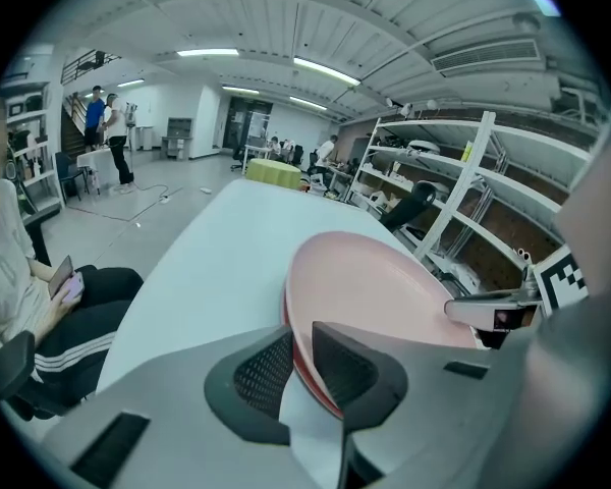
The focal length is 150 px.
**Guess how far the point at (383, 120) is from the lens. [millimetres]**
3052 millimetres from the camera.

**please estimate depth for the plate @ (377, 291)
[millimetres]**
Looks like 194 millimetres.

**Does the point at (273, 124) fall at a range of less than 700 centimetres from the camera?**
Yes

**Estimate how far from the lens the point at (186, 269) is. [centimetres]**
Maybe 17.8 centimetres.

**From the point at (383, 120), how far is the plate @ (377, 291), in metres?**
roughly 4.698 metres

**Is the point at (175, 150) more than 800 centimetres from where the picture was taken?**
No

